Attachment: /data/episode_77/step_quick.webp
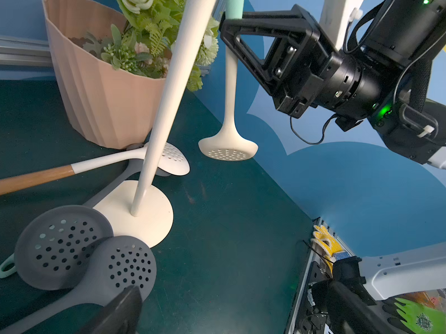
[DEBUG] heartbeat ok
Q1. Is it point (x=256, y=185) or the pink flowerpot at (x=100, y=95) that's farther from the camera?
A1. Point (x=256, y=185).

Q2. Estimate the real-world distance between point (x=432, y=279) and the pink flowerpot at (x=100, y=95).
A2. 61.8cm.

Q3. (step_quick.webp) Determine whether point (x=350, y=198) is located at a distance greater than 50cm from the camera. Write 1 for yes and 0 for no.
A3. 1

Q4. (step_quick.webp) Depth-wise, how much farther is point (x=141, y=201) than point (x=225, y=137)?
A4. 5.6cm.

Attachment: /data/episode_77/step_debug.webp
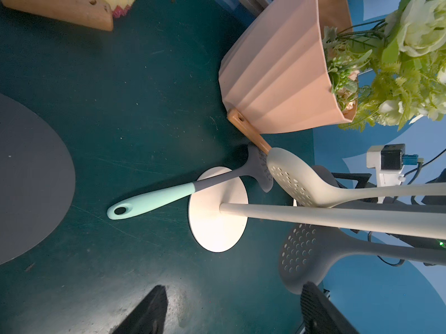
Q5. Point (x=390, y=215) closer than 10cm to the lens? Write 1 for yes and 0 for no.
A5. 0

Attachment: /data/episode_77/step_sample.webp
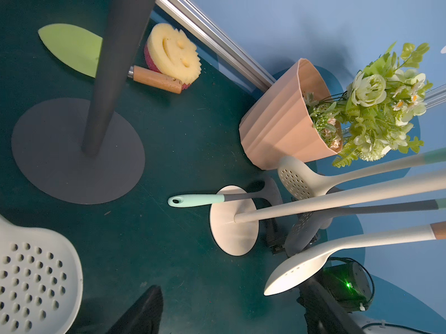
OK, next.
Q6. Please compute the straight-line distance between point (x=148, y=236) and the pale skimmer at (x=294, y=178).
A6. 24.4cm.

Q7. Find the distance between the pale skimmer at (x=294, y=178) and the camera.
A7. 30.4cm.

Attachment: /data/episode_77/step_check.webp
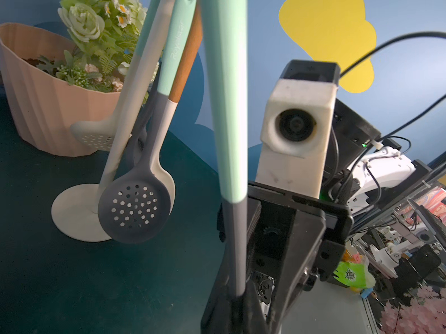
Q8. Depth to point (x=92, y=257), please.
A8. 33.7cm.

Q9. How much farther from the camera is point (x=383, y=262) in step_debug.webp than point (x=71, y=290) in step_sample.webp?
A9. 34.8cm.

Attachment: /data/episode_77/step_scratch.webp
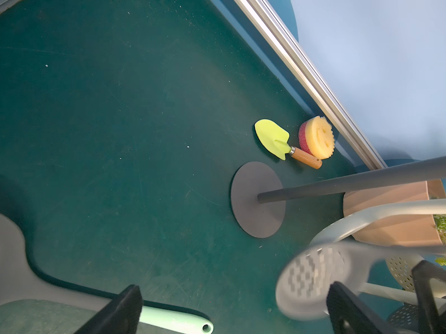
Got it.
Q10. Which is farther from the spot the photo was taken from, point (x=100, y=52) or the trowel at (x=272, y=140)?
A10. The trowel at (x=272, y=140).

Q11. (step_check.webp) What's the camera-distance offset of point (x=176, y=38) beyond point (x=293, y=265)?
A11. 10.5cm.

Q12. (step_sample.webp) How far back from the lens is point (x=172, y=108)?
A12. 37.0cm.

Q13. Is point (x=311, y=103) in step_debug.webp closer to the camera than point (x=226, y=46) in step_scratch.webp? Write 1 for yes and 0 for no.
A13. 1

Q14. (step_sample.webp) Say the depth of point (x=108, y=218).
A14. 25.5cm.

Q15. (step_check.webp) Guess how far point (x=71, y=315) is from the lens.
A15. 27.3cm.

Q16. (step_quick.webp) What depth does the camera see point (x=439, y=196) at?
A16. 48.1cm.

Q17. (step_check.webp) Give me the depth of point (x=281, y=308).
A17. 9.4cm.

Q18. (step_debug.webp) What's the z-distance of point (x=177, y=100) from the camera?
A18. 28.9cm.

